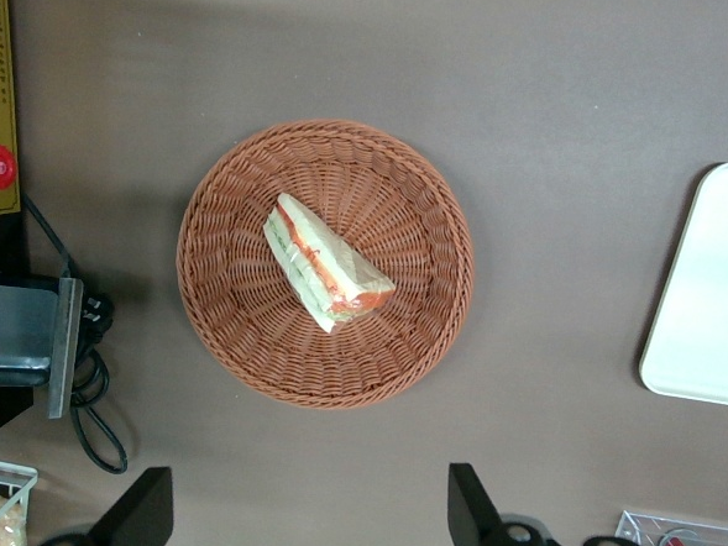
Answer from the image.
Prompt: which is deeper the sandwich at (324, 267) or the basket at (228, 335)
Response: the basket

